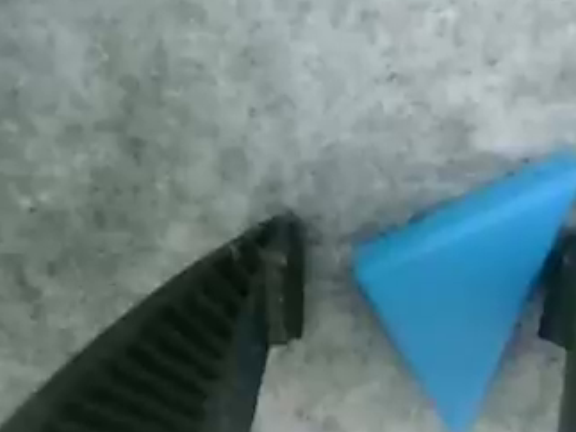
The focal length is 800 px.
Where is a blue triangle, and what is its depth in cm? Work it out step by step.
Location: (448, 281)
Opposite edges: (384, 235), (525, 299)
Apparent size = √((525 - 384)² + (299 - 235)²) = 155 px
True size ≈ 2.2 cm
Distance from the camera = focal length · true size / apparent size = 800 · 2.2 / 155 = 11.4 cm
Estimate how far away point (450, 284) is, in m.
0.114
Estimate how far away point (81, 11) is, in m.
0.108
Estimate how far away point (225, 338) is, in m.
0.099
